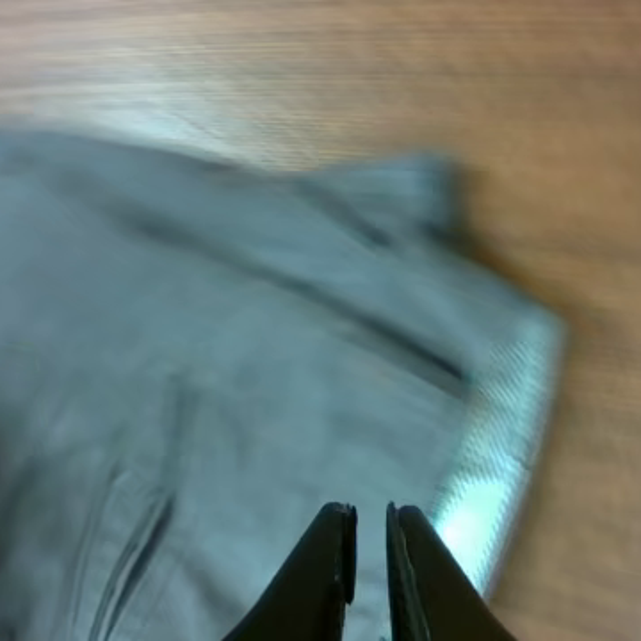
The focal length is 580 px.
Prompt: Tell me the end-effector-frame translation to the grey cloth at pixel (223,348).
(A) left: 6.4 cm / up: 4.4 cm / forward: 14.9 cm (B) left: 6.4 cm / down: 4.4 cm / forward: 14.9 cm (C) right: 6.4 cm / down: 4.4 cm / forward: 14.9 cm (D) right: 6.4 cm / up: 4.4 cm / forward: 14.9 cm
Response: (B)

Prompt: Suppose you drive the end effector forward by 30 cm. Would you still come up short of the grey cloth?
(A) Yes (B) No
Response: (B)

